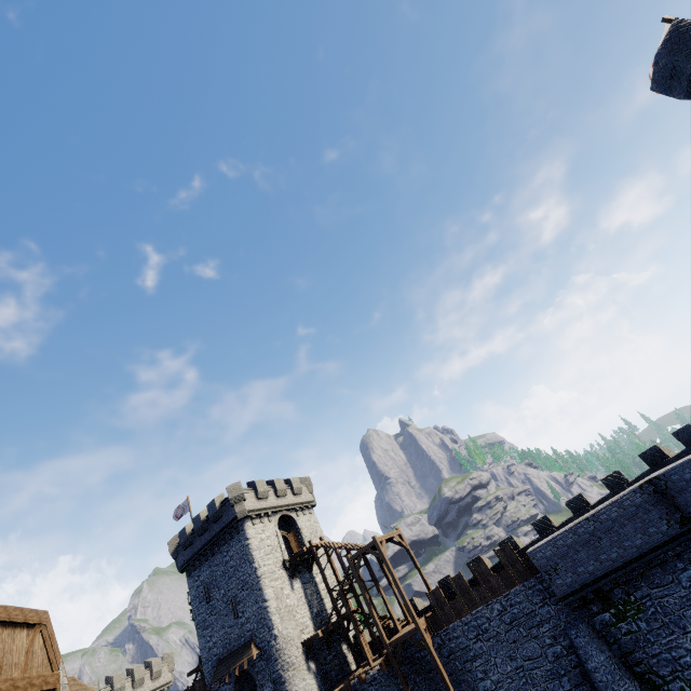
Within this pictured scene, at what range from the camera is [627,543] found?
18984 mm

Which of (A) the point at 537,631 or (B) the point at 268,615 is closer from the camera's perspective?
(A) the point at 537,631

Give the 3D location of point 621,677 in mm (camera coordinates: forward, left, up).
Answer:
(17562, -14023, -16876)

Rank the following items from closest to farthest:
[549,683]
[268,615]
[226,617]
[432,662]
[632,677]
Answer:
[632,677] < [549,683] < [432,662] < [268,615] < [226,617]

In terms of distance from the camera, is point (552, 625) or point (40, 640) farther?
point (552, 625)

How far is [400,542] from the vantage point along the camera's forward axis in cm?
2862

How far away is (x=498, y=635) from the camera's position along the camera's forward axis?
71.0ft

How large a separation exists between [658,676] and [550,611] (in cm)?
486

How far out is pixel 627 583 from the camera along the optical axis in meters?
18.8

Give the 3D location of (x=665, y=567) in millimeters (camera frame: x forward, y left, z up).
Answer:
(18203, -16866, -11690)

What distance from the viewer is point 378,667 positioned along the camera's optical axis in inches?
969

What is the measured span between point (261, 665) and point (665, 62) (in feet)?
133

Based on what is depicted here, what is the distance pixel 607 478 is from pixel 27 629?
30.2 meters

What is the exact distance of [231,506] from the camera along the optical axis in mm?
31969

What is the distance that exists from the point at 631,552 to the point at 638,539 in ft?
2.70

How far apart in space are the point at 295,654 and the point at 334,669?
4.06 meters

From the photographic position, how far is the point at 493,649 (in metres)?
21.6

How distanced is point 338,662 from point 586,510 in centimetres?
2287

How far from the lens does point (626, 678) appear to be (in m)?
17.5

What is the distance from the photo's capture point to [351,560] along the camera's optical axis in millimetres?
27172

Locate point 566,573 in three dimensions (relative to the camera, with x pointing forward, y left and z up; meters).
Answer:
(20.16, -12.88, -13.32)

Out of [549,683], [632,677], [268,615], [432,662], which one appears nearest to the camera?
[632,677]

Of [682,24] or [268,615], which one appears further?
[268,615]
